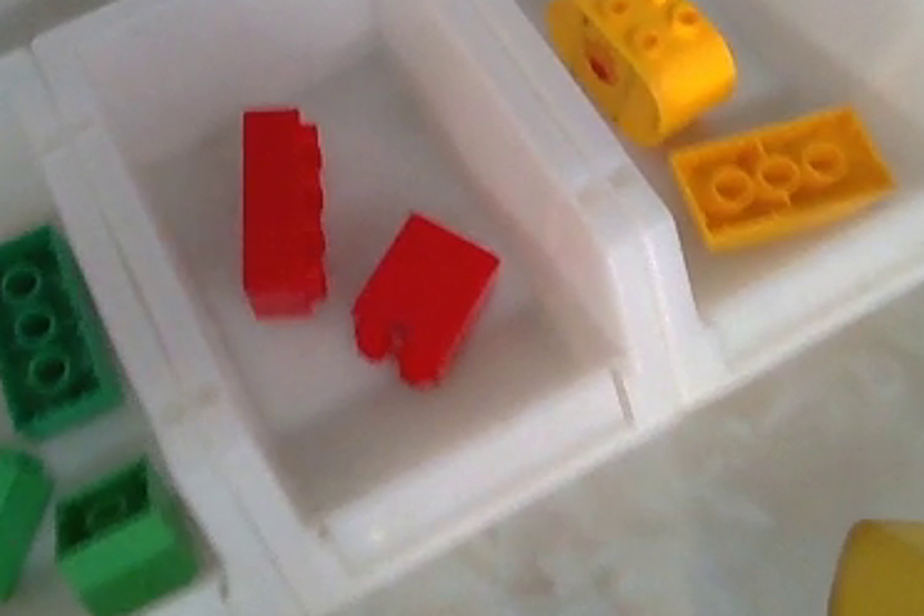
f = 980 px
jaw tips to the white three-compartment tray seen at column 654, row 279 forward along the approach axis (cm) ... 15.5
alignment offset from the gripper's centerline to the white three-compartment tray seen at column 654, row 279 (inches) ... 3.2 to the right, 2.3 down
